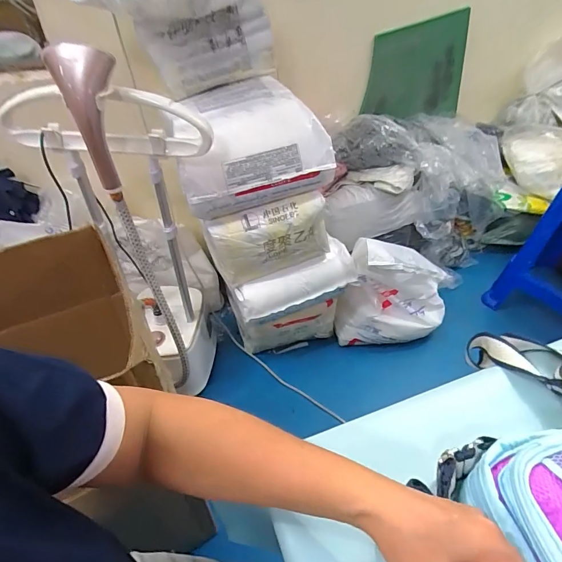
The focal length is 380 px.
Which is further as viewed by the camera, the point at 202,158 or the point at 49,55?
the point at 202,158

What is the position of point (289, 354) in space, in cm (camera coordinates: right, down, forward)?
(3.1, 25.5, 133.2)

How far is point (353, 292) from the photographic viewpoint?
1277mm

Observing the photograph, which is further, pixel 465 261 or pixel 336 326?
pixel 465 261

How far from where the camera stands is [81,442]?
25.6cm

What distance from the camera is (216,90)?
3.078 ft

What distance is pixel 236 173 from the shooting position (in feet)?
2.88

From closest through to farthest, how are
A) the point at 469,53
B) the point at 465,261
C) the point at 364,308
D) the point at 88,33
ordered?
1. the point at 88,33
2. the point at 364,308
3. the point at 465,261
4. the point at 469,53

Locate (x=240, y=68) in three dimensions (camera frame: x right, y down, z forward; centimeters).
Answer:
(-9.9, -51.7, 93.1)

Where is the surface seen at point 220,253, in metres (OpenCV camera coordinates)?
(-0.159, -0.072, 1.000)

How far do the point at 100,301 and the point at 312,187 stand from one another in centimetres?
56.6

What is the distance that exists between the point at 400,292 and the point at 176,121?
0.85 m

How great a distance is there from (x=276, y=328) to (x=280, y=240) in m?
0.34

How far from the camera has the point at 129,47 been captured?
924 millimetres

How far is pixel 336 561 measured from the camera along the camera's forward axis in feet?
0.99

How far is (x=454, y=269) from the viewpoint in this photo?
160.0cm

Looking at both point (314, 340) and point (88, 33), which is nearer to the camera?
point (88, 33)

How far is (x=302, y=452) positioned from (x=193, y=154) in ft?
2.14

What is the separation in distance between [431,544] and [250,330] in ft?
3.28

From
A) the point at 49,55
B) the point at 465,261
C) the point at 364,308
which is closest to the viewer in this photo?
the point at 49,55

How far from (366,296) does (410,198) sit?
1.208 ft

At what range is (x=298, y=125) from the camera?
2.908ft

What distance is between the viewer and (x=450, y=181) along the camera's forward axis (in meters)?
1.39
